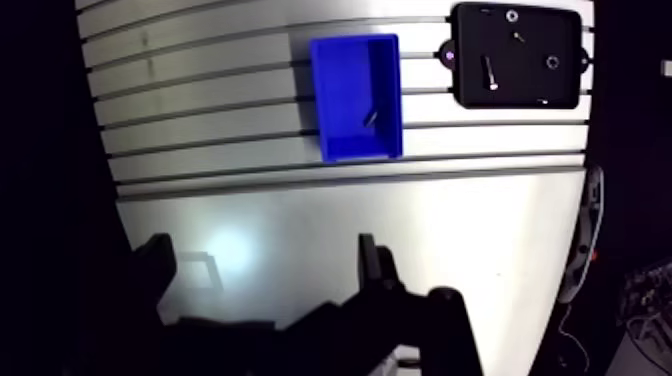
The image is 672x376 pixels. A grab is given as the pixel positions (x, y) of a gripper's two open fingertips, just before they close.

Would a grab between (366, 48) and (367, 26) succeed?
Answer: Yes

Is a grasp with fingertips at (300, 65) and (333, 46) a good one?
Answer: No

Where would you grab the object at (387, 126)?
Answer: [[372, 102], [415, 92]]

